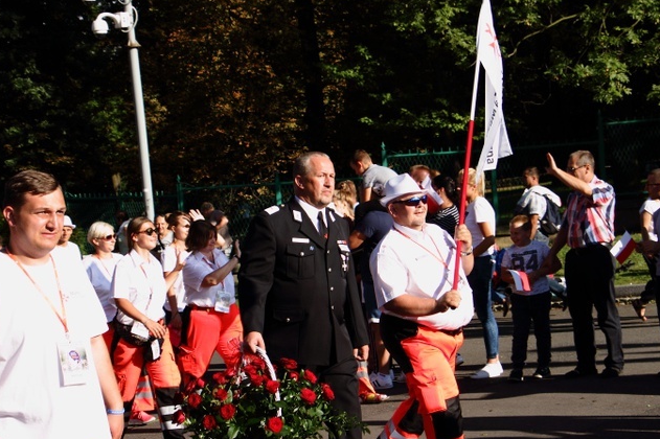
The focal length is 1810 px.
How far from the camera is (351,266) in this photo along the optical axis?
36.7 feet

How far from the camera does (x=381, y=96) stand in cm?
5034

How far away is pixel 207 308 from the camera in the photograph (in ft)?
48.0

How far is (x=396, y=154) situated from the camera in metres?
35.0

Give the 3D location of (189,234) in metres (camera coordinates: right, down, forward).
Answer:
(-1.18, 0.13, 15.17)

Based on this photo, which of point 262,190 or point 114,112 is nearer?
point 262,190

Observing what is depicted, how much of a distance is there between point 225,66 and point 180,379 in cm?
4107

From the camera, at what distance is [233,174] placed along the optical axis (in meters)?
56.0

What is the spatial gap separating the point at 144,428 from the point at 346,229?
5.54 meters

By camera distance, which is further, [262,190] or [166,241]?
[262,190]

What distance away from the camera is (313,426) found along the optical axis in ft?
30.0

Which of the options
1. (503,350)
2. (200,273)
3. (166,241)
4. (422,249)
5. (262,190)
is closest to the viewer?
(422,249)

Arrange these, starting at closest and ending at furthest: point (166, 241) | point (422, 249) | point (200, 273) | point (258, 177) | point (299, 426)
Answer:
point (299, 426), point (422, 249), point (200, 273), point (166, 241), point (258, 177)

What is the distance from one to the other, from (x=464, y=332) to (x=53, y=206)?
1509 cm

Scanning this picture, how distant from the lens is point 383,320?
11125mm

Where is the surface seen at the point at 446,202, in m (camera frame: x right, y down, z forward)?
(1.07, -0.16, 16.73)

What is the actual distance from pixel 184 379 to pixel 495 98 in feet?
14.1

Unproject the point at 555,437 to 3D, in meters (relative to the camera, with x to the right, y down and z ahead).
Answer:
(1.61, 1.56, 12.88)

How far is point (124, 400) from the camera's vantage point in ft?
44.7

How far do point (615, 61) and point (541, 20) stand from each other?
3.31 metres

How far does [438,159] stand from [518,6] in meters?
3.90

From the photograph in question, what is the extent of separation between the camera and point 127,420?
14.0 m
